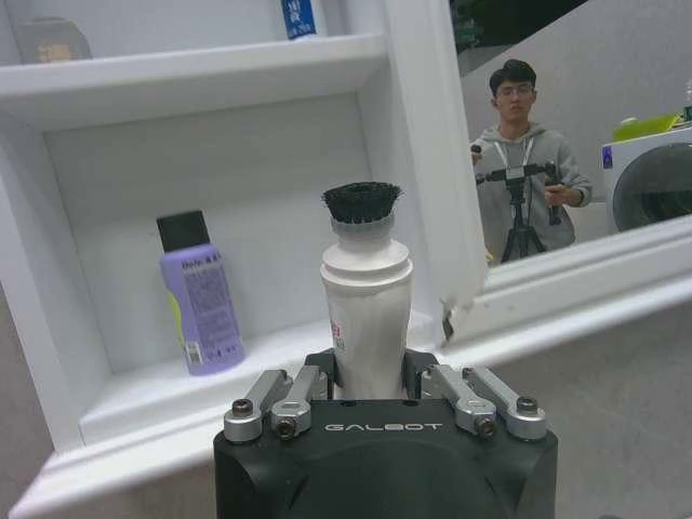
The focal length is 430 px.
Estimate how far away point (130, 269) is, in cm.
34.4
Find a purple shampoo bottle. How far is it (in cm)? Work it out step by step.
Position in the image: (200, 295)
Edge pixels: (178, 214), (219, 372)
Size in the image = sqrt((219 - 178)^2 + (372 - 214)^2) = 163 px
Actual size: about 12.0 cm
Distance = focal length * actual size / size in the image = 430 * 12.0 / 163 = 31.7 cm
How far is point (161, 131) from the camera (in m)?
0.338
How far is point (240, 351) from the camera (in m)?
0.328
